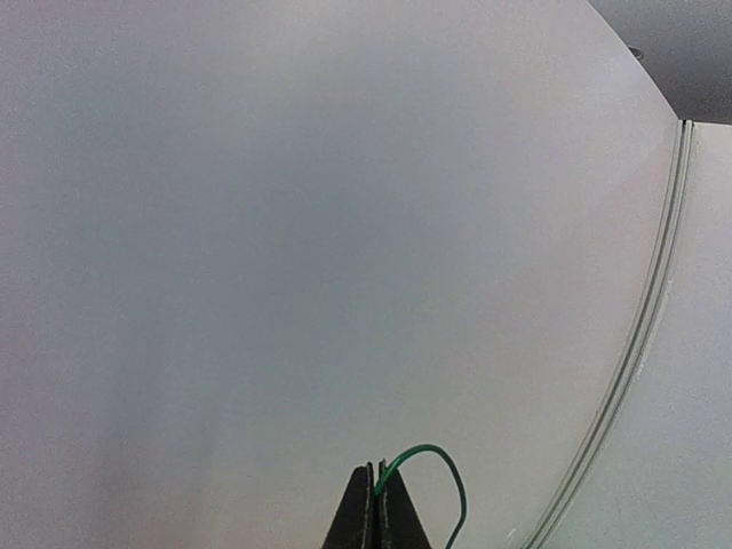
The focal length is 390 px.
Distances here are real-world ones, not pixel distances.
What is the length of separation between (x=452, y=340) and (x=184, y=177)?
29.3cm

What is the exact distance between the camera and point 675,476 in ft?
1.506

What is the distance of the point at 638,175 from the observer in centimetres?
49.4

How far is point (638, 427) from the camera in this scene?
0.549 m

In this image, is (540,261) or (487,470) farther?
(487,470)

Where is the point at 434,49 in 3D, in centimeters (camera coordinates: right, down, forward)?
(5.5, -20.9, 30.2)

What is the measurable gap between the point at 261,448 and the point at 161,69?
0.327 m

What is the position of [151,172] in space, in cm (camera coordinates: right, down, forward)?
(-15.7, -7.8, 23.5)

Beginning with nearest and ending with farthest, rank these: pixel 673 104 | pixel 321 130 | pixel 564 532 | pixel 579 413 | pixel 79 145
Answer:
pixel 79 145 → pixel 321 130 → pixel 579 413 → pixel 564 532 → pixel 673 104

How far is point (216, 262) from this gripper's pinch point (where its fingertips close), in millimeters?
225

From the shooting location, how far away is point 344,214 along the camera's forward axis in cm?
30.8

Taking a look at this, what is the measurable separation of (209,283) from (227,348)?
55mm

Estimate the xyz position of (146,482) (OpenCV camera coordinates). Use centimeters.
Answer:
(-20.8, 18.4, 28.1)

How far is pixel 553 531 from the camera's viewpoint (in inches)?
24.70

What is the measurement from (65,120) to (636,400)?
0.853 m

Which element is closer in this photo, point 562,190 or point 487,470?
point 562,190

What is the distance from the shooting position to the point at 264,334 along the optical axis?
0.991 feet

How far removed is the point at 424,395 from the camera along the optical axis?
1.292ft

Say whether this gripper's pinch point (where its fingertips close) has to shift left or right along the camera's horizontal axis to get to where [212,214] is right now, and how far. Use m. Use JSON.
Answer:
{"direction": "left", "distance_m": 0.118}

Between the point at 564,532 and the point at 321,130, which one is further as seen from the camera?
the point at 564,532

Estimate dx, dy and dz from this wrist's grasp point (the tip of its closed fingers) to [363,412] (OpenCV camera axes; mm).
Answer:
(-11, 74, 271)

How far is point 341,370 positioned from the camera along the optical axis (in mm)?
342

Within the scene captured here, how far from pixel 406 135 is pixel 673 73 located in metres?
2.372

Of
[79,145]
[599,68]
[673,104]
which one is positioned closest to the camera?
[79,145]

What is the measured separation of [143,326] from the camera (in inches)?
10.12

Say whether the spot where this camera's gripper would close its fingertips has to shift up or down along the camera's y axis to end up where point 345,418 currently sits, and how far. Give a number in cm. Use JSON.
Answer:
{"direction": "down", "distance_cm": 7.8}

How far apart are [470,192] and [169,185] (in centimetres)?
26.4
